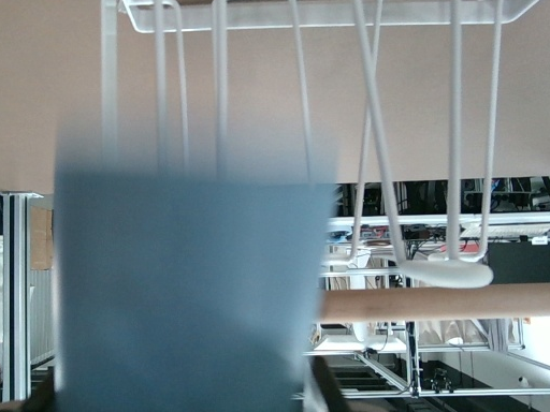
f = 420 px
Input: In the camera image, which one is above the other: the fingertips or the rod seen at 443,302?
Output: the rod seen at 443,302
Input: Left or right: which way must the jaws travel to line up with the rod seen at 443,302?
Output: right
